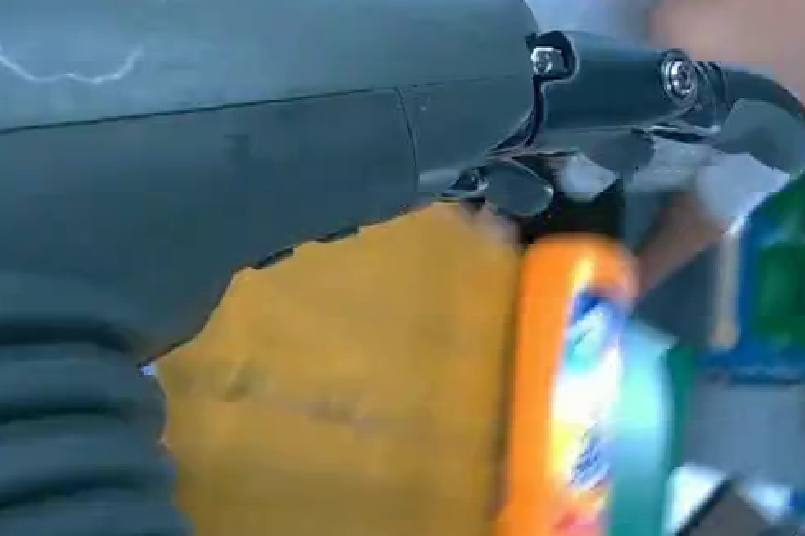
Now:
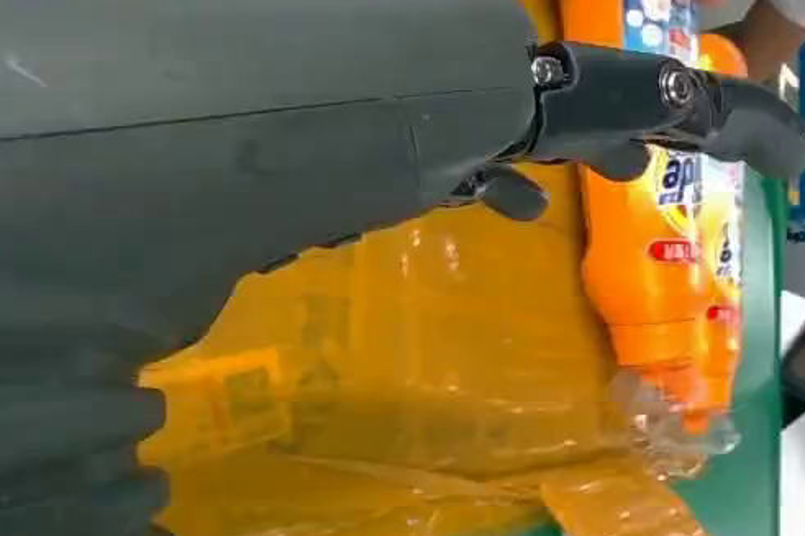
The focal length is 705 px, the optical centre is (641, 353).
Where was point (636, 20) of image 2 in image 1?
hidden
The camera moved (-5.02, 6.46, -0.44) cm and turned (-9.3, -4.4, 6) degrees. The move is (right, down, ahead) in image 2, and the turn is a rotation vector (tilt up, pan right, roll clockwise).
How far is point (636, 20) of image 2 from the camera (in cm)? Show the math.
Match in image 1: hidden, so can't triangulate
Estimated depth ≈ 41.3 cm
